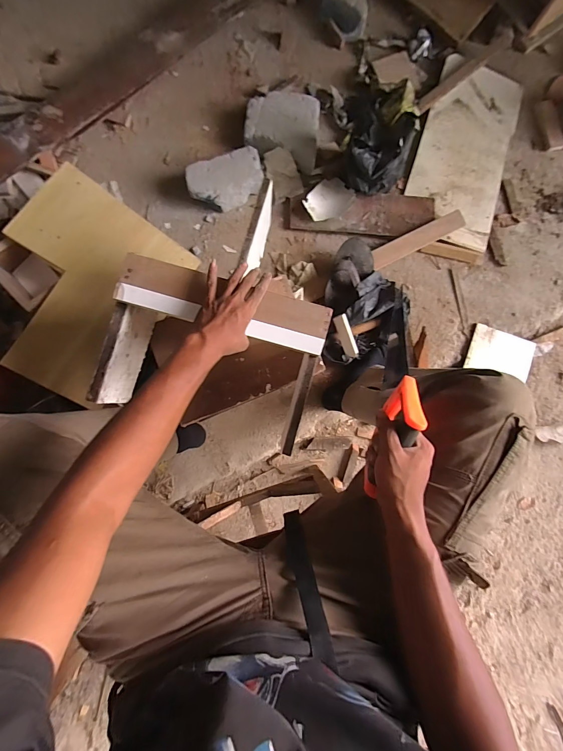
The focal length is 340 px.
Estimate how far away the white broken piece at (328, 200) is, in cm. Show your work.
Endpoints: (310, 217), (345, 185)
Physical span ≈ 13.3 cm
Apparent span = √((345 - 310)² + (217 - 185)²) = 47 px
Distance = focal length · physical span / apparent span = 340 · 13.3 / 47 = 96.2 cm
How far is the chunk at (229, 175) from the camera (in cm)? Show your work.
Endpoints: (189, 194), (263, 171)
Physical span ≈ 21.3 cm
Apparent span = √((263 - 189)² + (194 - 171)²) = 77 px
Distance = focal length · physical span / apparent span = 340 · 21.3 / 77 = 94.1 cm
